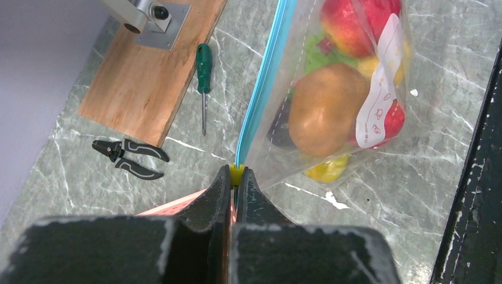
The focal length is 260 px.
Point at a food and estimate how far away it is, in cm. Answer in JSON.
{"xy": [331, 91], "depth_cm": 21.6}
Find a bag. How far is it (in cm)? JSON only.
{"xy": [325, 115], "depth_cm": 21.5}
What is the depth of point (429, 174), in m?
0.30
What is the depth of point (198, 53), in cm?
43.1
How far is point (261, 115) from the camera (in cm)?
14.8
